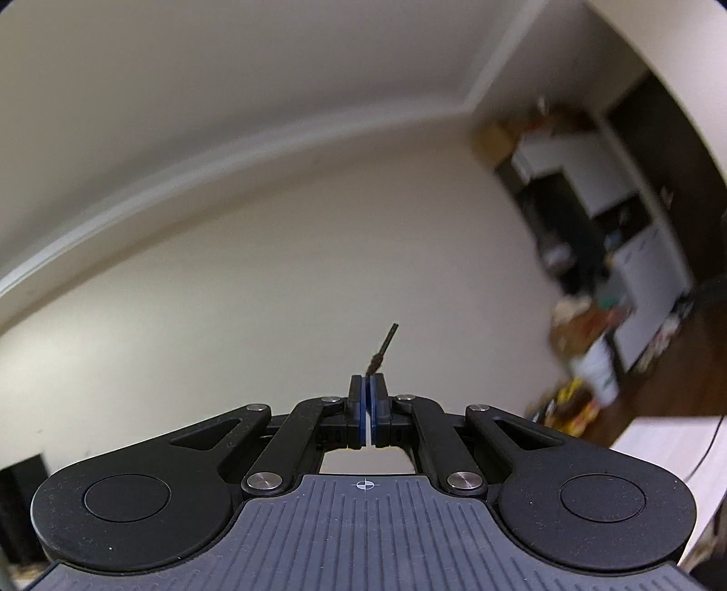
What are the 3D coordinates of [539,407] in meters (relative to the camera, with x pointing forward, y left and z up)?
(2.009, -1.193, -0.735)

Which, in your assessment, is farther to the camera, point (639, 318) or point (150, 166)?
point (639, 318)

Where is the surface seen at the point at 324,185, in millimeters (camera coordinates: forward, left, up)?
(2224, 268, 774)

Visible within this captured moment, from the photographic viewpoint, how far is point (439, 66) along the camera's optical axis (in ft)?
6.526

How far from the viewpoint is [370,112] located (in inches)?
82.01

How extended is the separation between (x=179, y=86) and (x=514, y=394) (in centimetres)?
277.7

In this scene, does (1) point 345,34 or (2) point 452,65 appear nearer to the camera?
(1) point 345,34

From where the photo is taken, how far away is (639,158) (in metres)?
2.432

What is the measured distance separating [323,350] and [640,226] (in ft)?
11.017

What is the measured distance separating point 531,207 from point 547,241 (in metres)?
0.328

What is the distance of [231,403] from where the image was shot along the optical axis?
183.0 cm

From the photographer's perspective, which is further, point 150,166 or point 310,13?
point 150,166

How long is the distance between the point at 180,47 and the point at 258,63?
1.521 ft

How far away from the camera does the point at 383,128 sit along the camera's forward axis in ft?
6.743

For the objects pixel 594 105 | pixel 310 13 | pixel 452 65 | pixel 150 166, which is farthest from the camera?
pixel 594 105

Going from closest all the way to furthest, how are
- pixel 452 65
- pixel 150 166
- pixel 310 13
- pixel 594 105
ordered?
1. pixel 310 13
2. pixel 150 166
3. pixel 452 65
4. pixel 594 105

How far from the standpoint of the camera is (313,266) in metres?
2.094

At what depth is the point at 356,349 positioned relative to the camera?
203.0 centimetres

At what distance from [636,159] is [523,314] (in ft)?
7.582

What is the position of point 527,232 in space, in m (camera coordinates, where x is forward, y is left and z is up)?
(2.465, -1.305, 0.534)

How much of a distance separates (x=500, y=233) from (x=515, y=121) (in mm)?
984

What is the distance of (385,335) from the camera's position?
6.829ft

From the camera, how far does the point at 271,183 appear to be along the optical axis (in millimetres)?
2088
